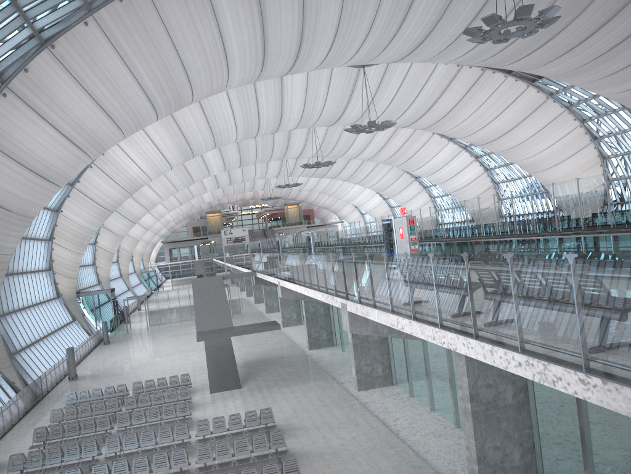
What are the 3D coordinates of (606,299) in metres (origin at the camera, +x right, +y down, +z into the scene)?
(2.37, 0.50, 4.45)

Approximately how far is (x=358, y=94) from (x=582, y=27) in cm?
1853

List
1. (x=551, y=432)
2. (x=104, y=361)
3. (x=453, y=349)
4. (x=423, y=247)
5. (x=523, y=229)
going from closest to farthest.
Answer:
1. (x=453, y=349)
2. (x=551, y=432)
3. (x=523, y=229)
4. (x=423, y=247)
5. (x=104, y=361)

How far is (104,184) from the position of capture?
4202 centimetres

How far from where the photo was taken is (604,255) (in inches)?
174

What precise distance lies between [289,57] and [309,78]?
13091 millimetres

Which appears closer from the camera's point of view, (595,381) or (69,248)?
(595,381)

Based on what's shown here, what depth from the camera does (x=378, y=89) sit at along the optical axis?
149 ft

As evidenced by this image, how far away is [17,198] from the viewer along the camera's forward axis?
25.5 metres

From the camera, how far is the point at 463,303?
6.89 metres

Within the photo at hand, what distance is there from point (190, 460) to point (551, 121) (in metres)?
44.1

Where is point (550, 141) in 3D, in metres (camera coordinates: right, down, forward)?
(21.84, -8.90, 50.76)

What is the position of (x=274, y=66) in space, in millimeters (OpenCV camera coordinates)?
(-2257, -9385, 30099)

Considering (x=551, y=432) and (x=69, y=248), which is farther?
(x=69, y=248)

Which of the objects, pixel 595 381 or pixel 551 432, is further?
pixel 551 432

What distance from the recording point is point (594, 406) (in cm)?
1116

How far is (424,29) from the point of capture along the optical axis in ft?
98.1

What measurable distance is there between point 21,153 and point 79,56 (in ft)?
17.1

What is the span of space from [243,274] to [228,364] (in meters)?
5.37

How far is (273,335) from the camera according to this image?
38.7m

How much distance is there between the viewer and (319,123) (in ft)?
165

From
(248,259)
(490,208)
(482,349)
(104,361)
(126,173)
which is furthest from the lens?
(126,173)

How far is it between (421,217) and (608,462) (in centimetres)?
1328
